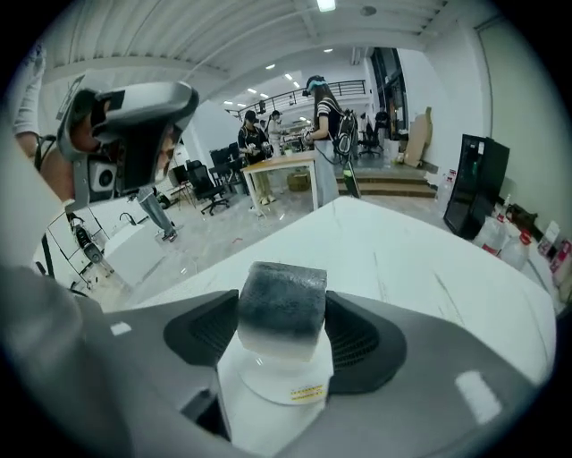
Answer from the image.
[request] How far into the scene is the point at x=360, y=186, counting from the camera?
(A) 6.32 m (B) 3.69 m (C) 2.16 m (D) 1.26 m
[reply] (C) 2.16 m
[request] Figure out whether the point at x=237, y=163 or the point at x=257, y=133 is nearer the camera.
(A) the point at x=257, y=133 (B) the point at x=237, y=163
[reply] (A) the point at x=257, y=133
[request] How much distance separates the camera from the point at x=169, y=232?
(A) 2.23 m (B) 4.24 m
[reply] (A) 2.23 m
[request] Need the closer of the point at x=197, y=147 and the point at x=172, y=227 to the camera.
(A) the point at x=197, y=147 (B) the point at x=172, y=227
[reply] (B) the point at x=172, y=227
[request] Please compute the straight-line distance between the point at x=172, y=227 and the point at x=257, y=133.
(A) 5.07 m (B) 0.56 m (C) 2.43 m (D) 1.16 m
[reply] (C) 2.43 m
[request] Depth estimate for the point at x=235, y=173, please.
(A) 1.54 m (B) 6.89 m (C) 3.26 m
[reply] (C) 3.26 m
